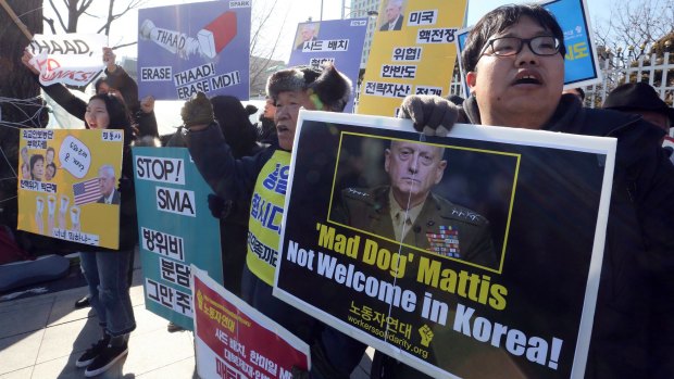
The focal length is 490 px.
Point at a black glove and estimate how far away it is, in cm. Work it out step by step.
Position in the image: (429, 113)
Opposite edges: (400, 104), (456, 122)
Size in the image = √((456 - 400)² + (122 - 104)²) = 59 px
True size ≈ 10.4 cm
Depth = focal length × true size / size in the image = 490 × 10.4 / 59 = 86.4 cm
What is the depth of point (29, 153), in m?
2.09
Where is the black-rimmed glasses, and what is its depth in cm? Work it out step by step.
Position in the image: (519, 42)
Opposite edges: (483, 48), (559, 45)
Size in the image = √((559 - 483)² + (48 - 45)²) = 76 px
True size ≈ 14.5 cm
Depth = focal length × true size / size in the image = 490 × 14.5 / 76 = 93.5 cm
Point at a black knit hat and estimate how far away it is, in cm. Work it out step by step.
Position in the image: (314, 83)
Opposite edges: (269, 78), (350, 90)
Size in the image = √((350 - 269)² + (90 - 78)²) = 82 px
True size ≈ 25.0 cm
Depth = focal length × true size / size in the image = 490 × 25.0 / 82 = 149.4 cm
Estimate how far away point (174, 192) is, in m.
1.75
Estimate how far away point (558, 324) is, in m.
0.76
